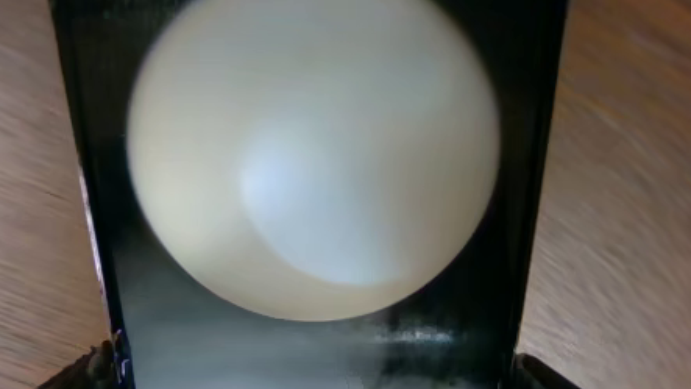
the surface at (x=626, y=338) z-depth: 138 millimeters
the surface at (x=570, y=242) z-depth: 125 millimeters
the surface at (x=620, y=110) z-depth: 110 millimeters
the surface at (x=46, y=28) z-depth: 105 millimeters
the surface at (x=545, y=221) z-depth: 122 millimeters
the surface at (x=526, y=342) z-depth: 139 millimeters
